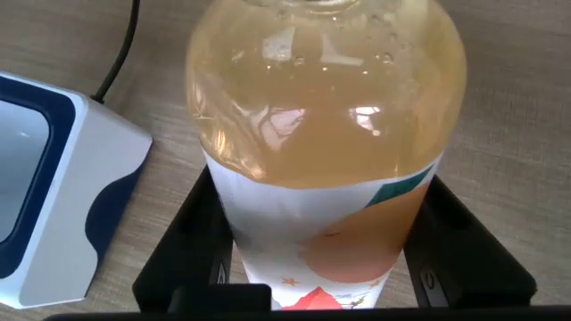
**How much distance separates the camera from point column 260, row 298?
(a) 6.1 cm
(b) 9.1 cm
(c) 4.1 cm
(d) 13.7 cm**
a

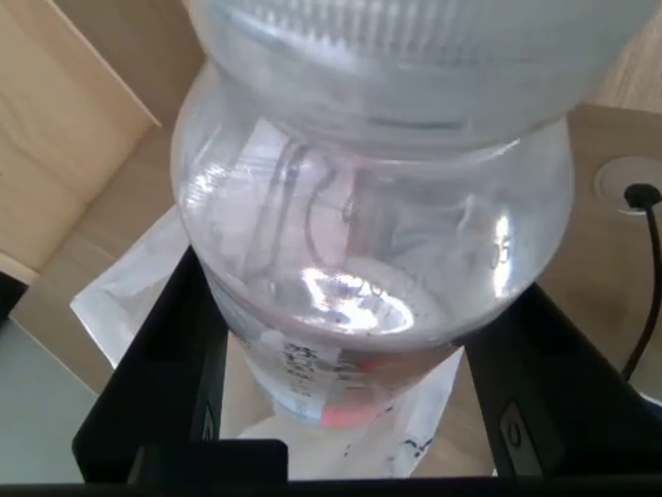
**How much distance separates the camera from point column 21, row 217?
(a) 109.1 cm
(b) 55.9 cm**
b

